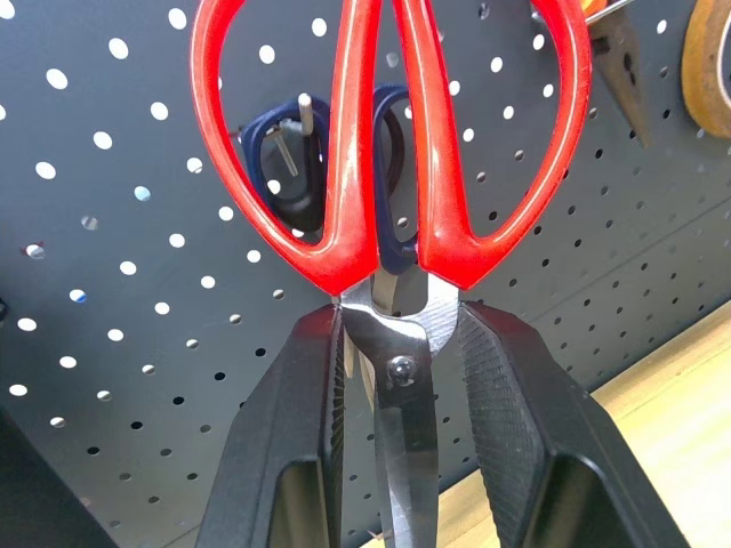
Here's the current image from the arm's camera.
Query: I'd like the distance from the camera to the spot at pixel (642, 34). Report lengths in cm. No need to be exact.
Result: 22
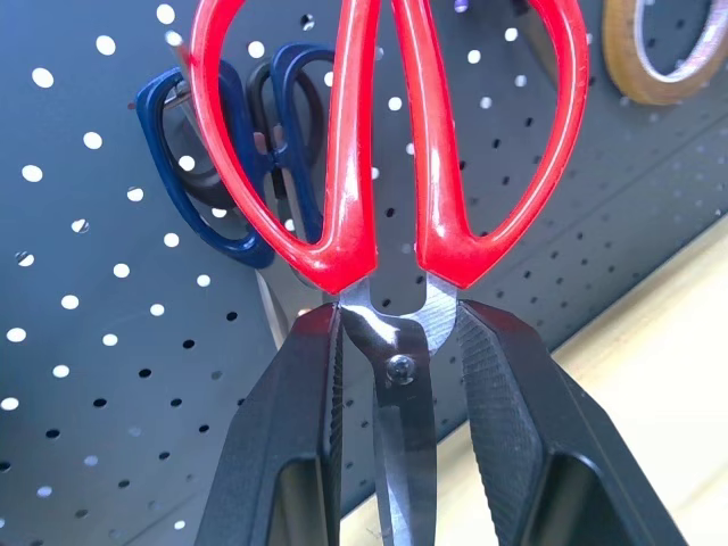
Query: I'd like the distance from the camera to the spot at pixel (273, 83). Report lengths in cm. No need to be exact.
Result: 16
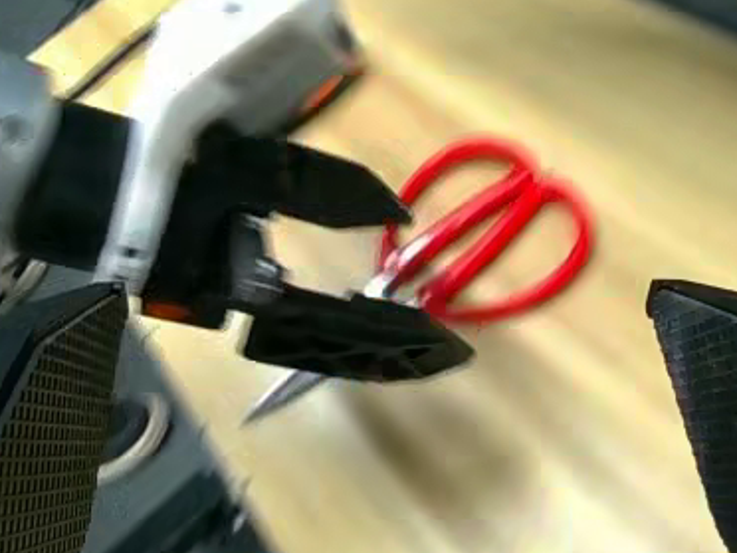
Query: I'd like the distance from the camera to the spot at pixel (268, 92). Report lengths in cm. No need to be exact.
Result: 20
